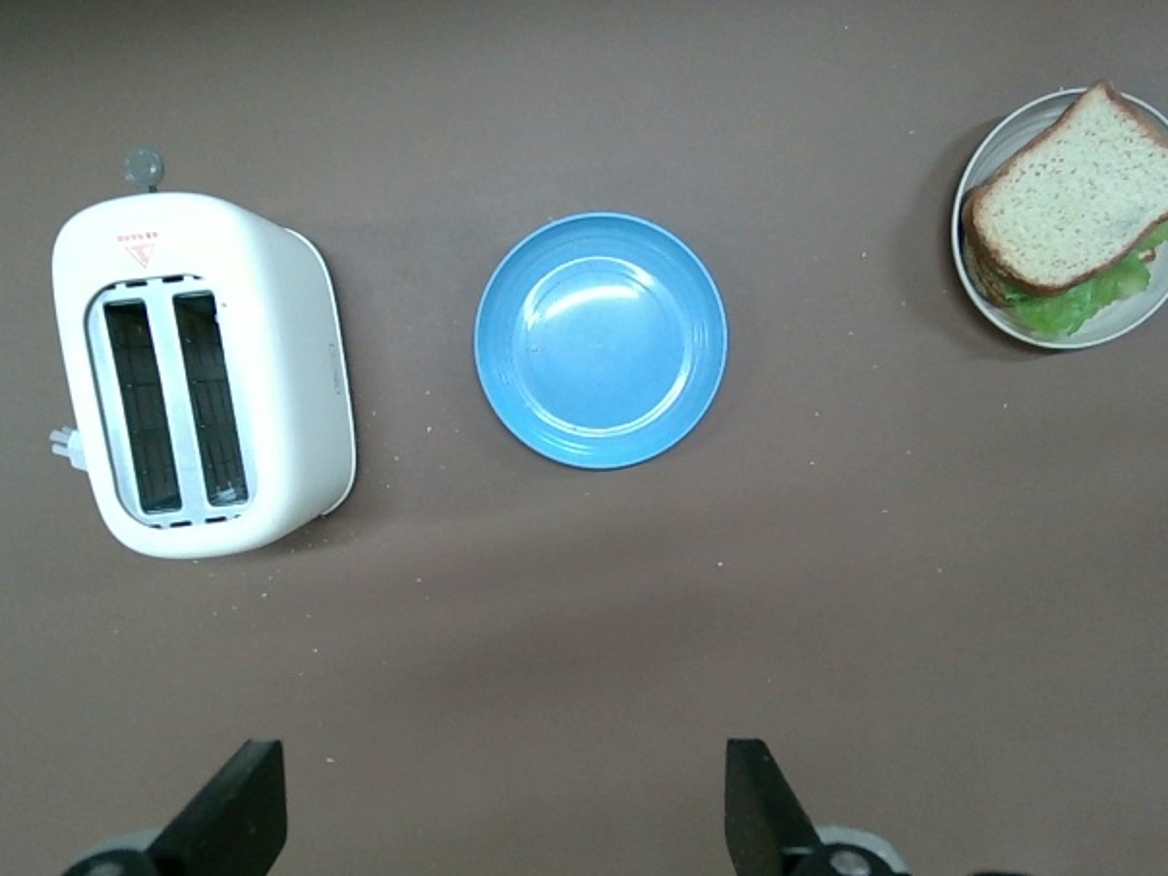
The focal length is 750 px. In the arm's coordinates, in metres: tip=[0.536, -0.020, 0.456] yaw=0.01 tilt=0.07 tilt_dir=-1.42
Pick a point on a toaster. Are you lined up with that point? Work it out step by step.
Toaster: pixel (211, 439)
Spot straight below the gripper: (537, 457)
Offset right in the image ~ -0.205 m
Offset up in the image ~ 0.037 m
Image right, in the arm's axes = (cos(yaw), sin(yaw)) = (cos(0.01), sin(0.01)) = (1.000, 0.010)
Image up, in the arm's axes = (-sin(yaw), cos(yaw)) = (-0.010, 1.000)
Move = offset right * image right + offset up * image up = -0.205 * (1.000, 0.010) + 0.037 * (-0.010, 1.000) = (-0.205, 0.035) m
Goal = tip + move = (0.536, -0.020) + (-0.205, 0.035) = (0.331, 0.015) m
Distance to move = sqrt((-0.205)**2 + 0.035**2) = 0.208 m
Lined up (within 0.02 m)? 0.208 >= 0.02, so no
